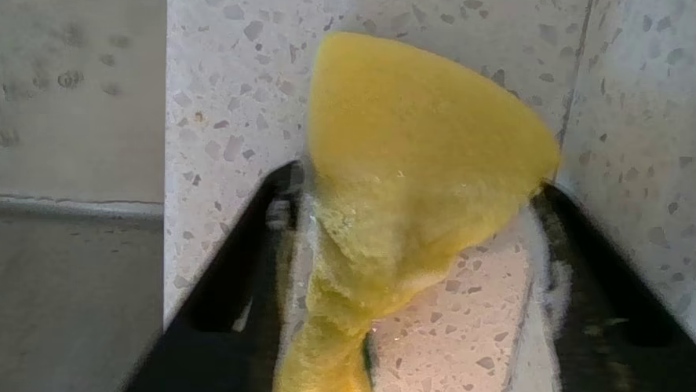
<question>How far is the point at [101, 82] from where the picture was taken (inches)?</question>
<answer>12.2 in</answer>
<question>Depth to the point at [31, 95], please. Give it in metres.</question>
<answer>0.306 m</answer>
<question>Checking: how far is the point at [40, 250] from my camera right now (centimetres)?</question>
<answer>32.3 cm</answer>
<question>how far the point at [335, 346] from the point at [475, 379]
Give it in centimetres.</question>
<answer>5.7 cm</answer>
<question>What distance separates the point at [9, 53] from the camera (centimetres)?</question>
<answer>29.9 cm</answer>
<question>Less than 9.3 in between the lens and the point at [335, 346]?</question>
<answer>yes</answer>
